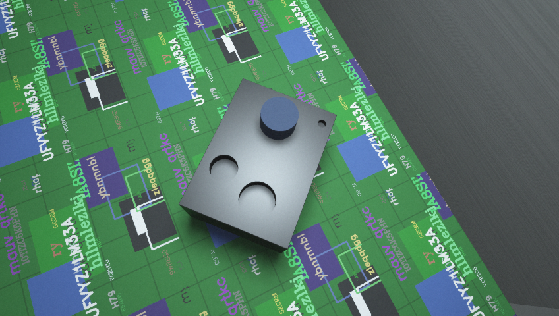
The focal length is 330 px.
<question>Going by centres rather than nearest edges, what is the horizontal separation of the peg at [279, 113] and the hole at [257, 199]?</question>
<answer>~10 cm</answer>
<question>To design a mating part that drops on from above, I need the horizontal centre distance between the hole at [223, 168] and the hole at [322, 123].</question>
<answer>~13 cm</answer>
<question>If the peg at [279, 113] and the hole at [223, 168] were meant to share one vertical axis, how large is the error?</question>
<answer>~9 cm</answer>
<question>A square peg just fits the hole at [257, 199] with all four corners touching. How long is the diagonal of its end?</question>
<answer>~4 cm</answer>
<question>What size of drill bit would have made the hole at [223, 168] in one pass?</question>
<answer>~3 cm</answer>
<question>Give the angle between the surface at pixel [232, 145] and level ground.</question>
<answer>~0 deg</answer>
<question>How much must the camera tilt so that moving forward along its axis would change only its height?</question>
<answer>~20 deg</answer>
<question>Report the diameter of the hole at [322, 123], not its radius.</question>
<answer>~1 cm</answer>
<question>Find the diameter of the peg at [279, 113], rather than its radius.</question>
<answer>~4 cm</answer>
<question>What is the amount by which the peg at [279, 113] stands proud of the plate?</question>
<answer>~3 cm</answer>
